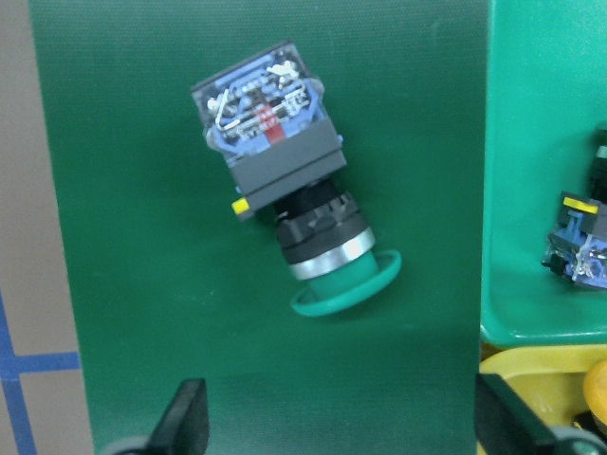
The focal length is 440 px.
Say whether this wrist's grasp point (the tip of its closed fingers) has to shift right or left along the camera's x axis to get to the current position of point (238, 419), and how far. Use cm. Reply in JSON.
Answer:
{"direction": "left", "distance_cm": 3.7}

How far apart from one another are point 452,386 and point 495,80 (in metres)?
0.147

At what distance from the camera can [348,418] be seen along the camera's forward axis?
0.170 meters

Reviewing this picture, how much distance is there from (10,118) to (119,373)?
14.0 centimetres

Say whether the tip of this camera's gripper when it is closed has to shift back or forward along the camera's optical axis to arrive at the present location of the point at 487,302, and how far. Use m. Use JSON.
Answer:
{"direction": "forward", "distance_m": 0.052}

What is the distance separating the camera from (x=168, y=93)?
147mm

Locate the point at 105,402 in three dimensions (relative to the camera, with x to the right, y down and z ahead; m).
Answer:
(-0.075, 0.066, 0.166)

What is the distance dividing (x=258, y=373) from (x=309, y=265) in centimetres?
5.7

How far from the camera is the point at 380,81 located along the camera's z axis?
0.148m

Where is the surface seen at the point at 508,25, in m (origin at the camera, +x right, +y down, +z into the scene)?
(0.098, -0.098, 0.213)

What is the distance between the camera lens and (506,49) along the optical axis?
215mm

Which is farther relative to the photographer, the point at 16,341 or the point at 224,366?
the point at 16,341

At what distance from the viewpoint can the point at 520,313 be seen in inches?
9.04

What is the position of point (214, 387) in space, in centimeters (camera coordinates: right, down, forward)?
(-3.4, 6.0, 16.6)

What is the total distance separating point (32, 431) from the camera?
244 millimetres

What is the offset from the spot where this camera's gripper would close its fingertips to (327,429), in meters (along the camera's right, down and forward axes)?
(-0.003, 0.021, 0.011)

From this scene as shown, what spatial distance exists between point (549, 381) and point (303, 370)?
0.538ft

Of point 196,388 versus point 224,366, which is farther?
point 224,366

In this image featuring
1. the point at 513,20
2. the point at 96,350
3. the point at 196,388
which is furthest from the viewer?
the point at 513,20

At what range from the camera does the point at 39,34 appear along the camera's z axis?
142 millimetres

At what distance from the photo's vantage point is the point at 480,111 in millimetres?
150

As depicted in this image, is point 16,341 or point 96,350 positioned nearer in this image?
point 96,350

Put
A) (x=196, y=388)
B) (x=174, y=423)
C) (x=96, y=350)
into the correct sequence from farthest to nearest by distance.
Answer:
(x=96, y=350), (x=196, y=388), (x=174, y=423)

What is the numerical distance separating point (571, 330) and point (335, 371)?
0.441ft

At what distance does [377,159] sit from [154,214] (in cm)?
8.0

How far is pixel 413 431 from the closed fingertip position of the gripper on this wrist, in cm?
3.9

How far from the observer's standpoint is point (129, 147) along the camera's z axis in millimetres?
150
